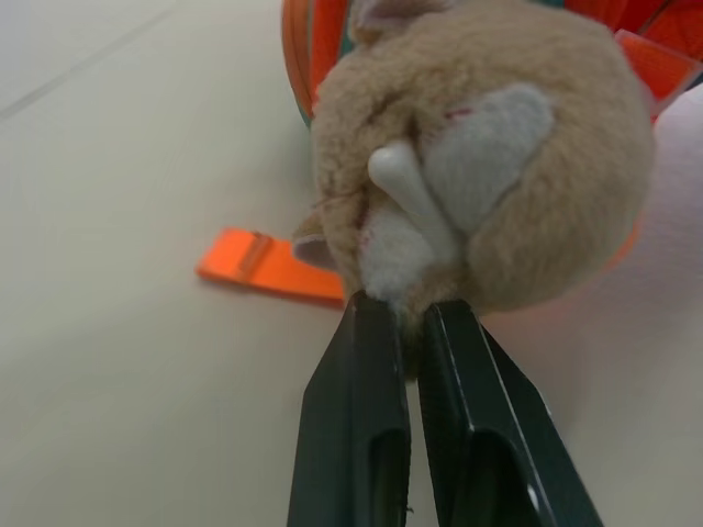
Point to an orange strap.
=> <268, 267>
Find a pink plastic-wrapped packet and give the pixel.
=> Not in view
